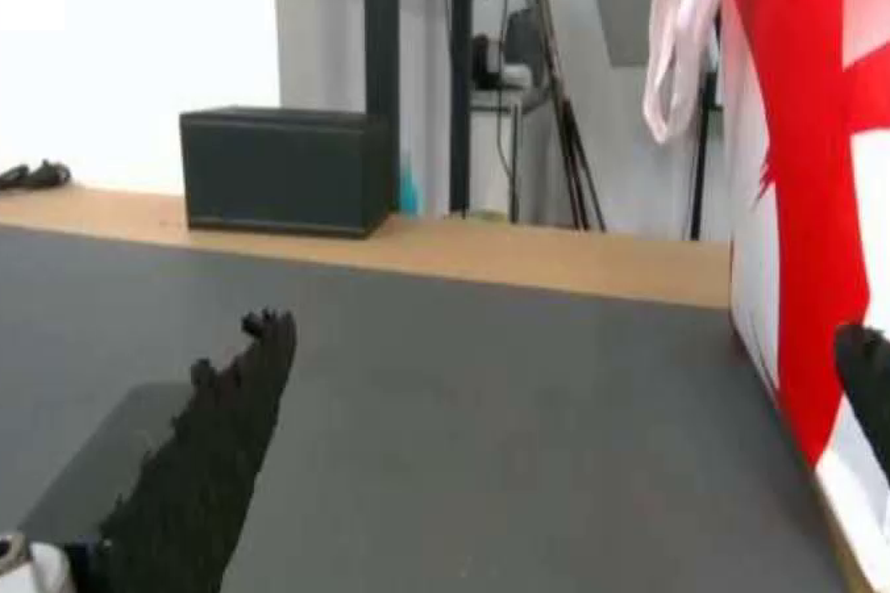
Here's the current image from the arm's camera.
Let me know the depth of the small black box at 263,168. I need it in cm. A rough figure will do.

67 centimeters

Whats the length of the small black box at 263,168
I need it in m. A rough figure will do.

0.22 meters

